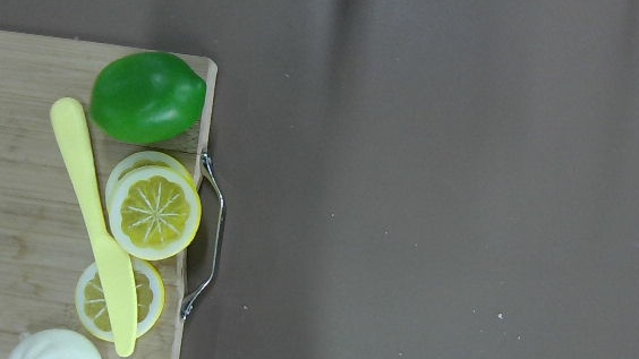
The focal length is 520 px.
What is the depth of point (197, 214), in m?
0.333
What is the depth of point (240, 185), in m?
0.364
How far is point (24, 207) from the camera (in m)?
0.349
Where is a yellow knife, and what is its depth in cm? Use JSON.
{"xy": [66, 112], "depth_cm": 34.0}
